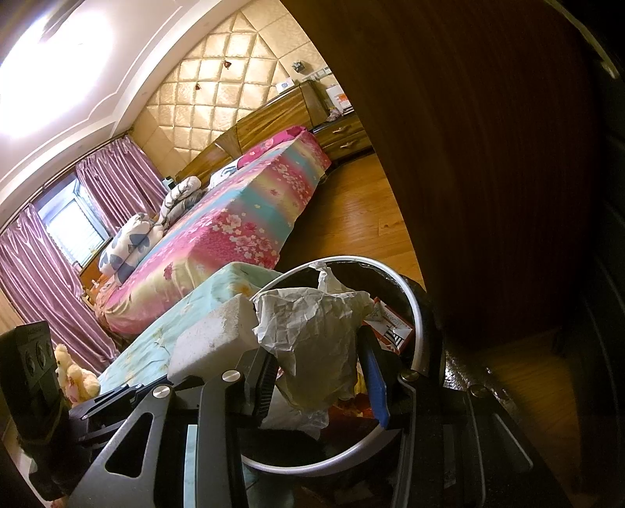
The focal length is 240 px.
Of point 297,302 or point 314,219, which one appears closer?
point 297,302

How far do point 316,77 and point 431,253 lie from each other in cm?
215.6

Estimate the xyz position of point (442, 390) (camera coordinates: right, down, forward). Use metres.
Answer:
(0.043, 0.042, 0.068)

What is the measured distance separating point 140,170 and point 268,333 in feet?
11.551

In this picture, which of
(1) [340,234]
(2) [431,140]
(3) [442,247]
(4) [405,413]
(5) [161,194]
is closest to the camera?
(4) [405,413]

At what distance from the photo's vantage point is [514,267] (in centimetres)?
30.2

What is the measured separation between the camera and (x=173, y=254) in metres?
0.782

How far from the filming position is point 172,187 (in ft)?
8.597

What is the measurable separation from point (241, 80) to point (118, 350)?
296.7cm

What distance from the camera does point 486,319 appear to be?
376 mm

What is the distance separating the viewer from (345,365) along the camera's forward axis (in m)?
0.103

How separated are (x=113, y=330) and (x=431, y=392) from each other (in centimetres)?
201.8

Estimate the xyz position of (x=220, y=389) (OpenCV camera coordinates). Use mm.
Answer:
(-31, 39, 67)

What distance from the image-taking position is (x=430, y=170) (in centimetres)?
26.3

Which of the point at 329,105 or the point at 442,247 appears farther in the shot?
the point at 329,105

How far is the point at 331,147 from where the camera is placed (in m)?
1.880

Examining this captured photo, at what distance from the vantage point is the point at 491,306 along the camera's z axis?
1.174 feet

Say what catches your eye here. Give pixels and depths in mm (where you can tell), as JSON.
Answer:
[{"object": "crumpled white paper wrapper", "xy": [318, 352], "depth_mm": 100}, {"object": "bin", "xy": [418, 324]}, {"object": "foam block", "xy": [211, 338]}]
